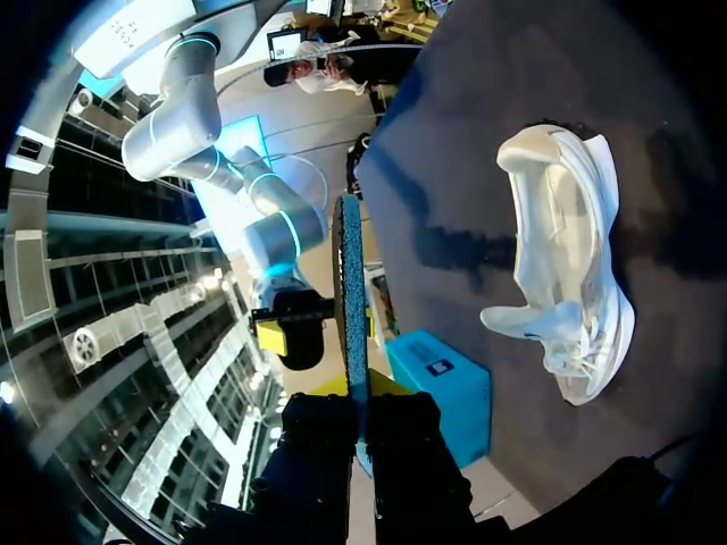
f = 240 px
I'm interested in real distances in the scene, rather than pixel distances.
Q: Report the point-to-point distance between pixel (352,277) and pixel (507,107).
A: 30.6 centimetres
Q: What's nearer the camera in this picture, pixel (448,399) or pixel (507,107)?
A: Pixel (507,107)
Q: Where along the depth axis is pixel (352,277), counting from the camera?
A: 8.0 centimetres
